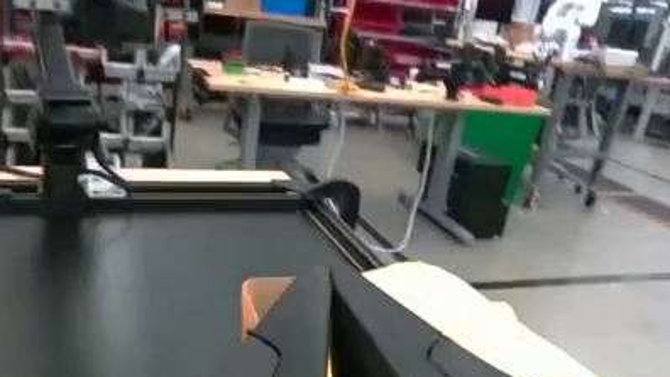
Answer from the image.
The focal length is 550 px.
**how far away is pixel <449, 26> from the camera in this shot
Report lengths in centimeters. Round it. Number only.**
418

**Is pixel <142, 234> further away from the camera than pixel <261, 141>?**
No

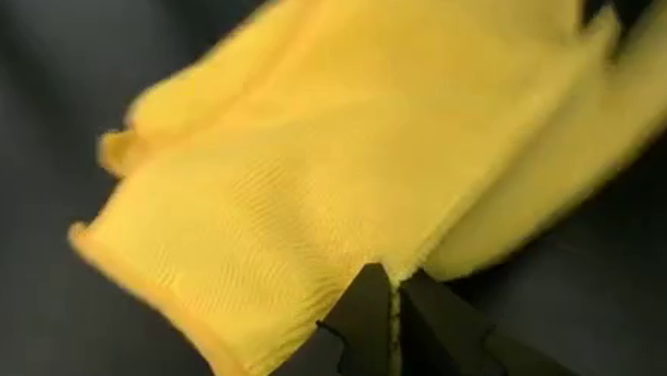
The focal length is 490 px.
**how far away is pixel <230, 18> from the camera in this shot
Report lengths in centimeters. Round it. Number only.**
23

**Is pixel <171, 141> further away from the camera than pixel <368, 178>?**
Yes

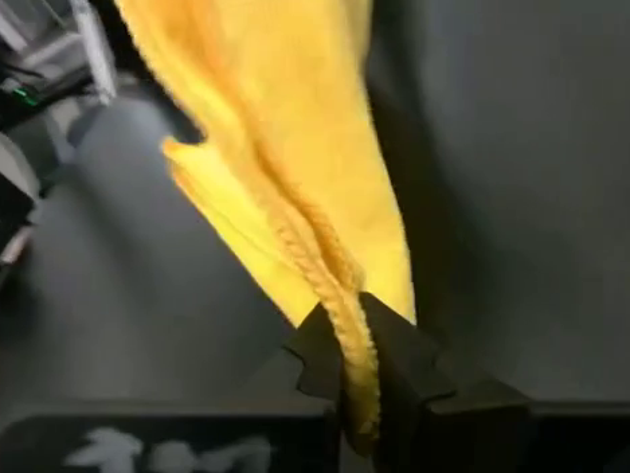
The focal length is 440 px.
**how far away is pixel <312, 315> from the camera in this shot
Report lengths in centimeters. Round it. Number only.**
9

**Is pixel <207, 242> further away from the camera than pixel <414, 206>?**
Yes

